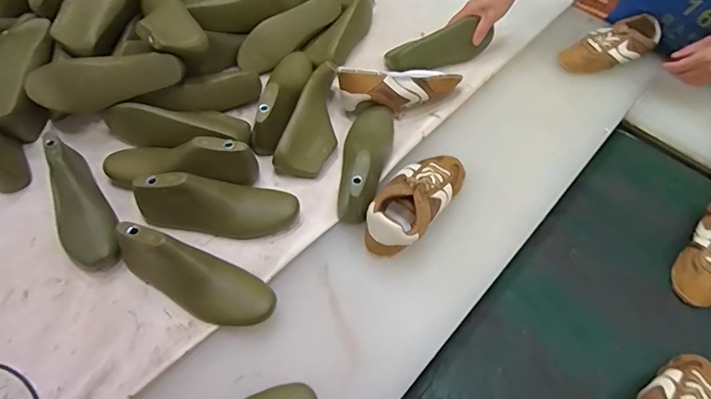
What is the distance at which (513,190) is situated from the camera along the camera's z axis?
2.512ft

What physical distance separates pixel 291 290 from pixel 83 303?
27.8 centimetres

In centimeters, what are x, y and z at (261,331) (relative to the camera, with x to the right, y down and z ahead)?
(-12.5, 17.6, 61.0)

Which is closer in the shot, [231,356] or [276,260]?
[231,356]

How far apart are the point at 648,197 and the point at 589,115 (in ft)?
0.608

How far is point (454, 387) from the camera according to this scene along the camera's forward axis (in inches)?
24.60

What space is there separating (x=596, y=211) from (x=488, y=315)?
0.951 feet

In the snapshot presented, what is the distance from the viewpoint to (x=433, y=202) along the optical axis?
69.0 cm

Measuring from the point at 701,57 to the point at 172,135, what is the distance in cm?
93.0

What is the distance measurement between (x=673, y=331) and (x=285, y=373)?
0.574 m

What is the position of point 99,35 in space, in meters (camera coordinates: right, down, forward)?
(-0.432, -0.276, 0.778)

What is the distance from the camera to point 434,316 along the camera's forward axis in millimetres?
638

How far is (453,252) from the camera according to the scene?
0.698 meters

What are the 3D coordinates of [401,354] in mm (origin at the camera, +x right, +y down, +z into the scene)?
(61, 207, 607)

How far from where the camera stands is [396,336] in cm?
62.2

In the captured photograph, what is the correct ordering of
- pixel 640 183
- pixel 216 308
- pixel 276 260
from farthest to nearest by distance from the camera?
pixel 640 183 → pixel 276 260 → pixel 216 308

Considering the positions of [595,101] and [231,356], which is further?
[595,101]

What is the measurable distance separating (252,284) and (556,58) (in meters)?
0.782

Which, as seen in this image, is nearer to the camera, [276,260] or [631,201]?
[276,260]

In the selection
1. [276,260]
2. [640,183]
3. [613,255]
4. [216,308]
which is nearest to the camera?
[216,308]

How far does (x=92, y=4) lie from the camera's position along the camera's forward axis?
77.8 cm

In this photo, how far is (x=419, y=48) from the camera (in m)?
0.897

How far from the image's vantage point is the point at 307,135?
2.459ft
